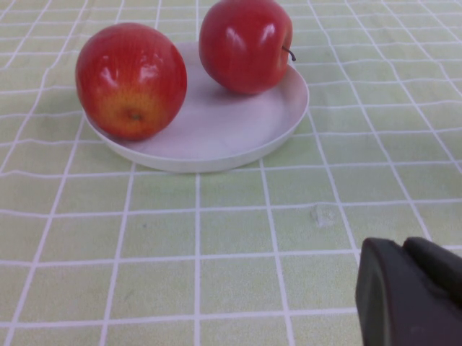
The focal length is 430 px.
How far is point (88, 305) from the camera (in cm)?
24.6
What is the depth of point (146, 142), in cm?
34.9
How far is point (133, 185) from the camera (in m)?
0.318
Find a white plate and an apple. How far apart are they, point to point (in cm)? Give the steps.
White plate: pixel (221, 130), depth ≈ 36.2 cm
Apple: pixel (132, 78), depth ≈ 29.8 cm
Difference across the image ≈ 6.6 cm
Depth difference = 36.2 − 29.8 = 6.4 cm
Total distance = √(difference across the image² + depth difference²) = √(6.6² + 6.4²) = 9.2 cm
